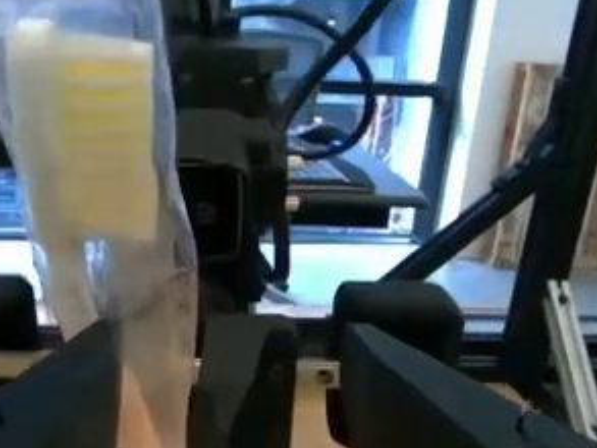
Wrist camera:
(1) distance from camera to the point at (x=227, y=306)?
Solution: 23.6 cm
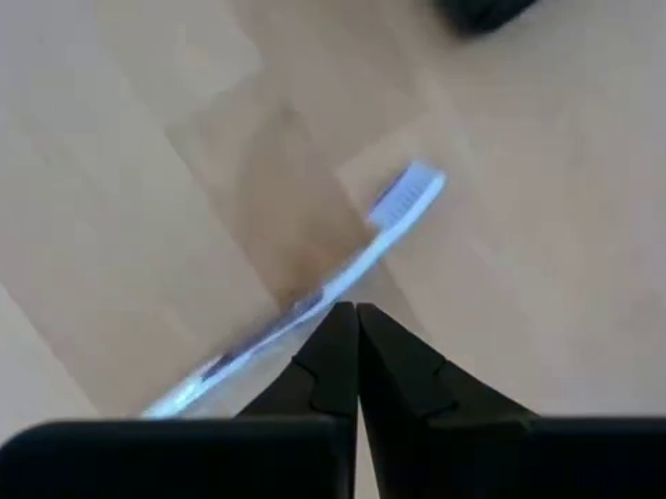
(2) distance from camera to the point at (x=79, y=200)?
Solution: 17.7 cm
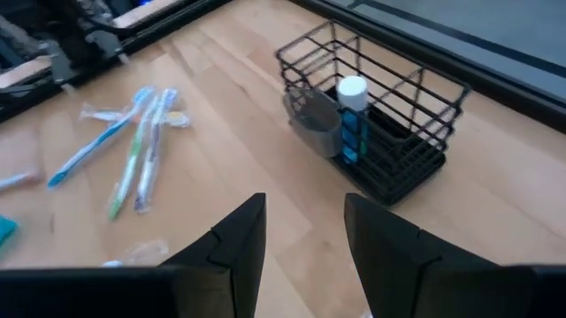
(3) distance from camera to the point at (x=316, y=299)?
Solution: 23.1 cm
